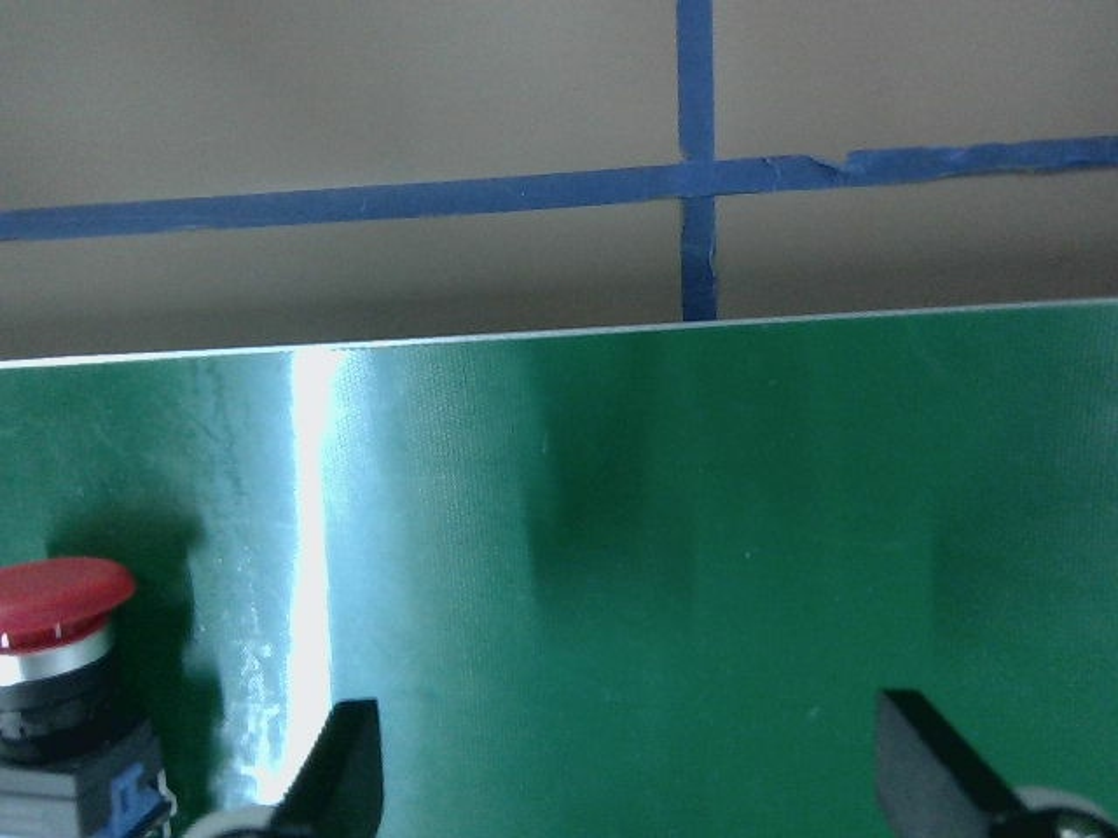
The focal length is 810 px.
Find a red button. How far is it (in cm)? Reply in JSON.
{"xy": [56, 601], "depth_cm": 17.4}
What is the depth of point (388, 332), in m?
0.25
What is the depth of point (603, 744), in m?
0.18
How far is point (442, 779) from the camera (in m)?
0.19
